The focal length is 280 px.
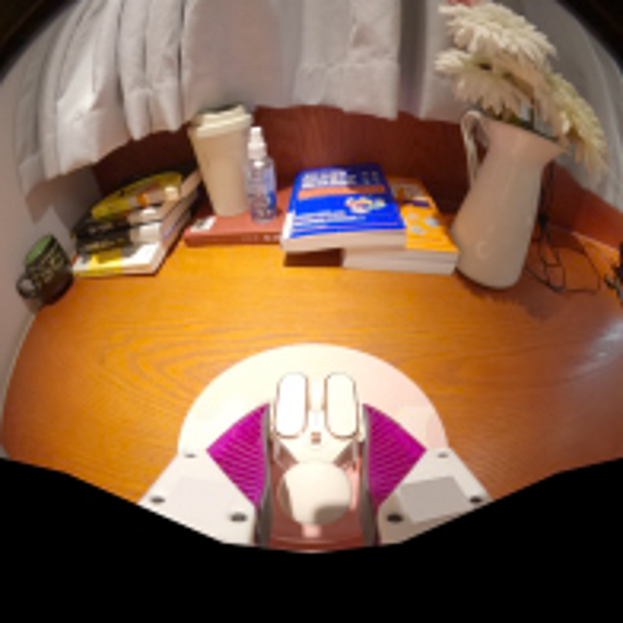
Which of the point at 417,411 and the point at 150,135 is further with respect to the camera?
the point at 150,135

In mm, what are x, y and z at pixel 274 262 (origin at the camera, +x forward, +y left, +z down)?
(359, 48, -64)

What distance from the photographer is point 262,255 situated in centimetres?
36.7

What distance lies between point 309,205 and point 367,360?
0.222 metres

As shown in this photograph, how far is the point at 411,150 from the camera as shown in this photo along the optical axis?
403 mm

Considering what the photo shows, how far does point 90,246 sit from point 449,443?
1.866 feet

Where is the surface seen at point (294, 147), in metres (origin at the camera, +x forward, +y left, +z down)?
(0.415, 0.030, -0.278)

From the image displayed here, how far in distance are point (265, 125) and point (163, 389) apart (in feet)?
1.368

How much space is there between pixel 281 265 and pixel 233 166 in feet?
0.504

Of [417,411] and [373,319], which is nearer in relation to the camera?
[417,411]

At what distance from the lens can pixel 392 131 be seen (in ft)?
1.253

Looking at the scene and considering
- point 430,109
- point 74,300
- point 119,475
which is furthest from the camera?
point 74,300

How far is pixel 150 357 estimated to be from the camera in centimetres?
26.6

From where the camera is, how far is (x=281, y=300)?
1.034ft

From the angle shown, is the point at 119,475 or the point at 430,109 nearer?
the point at 119,475

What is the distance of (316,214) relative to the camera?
0.340 meters

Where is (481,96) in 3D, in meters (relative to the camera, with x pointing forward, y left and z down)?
(0.154, -0.156, -0.193)

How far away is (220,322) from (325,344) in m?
0.118

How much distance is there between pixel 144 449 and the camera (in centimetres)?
20.1

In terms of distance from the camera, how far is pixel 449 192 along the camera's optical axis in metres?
0.450

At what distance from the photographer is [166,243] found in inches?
14.42

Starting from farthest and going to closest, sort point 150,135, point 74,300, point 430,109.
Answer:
point 150,135 > point 74,300 > point 430,109

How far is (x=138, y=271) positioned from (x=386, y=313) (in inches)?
13.44
